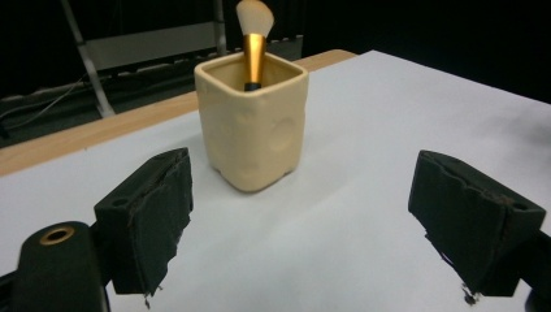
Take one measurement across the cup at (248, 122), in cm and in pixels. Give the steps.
Physical size ≈ 9.7 cm
Endpoints: (202, 122), (303, 122)
Apparent size = 303 - 202 = 101 px
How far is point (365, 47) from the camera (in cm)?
125.8
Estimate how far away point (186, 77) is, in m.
1.978
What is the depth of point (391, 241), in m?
0.247
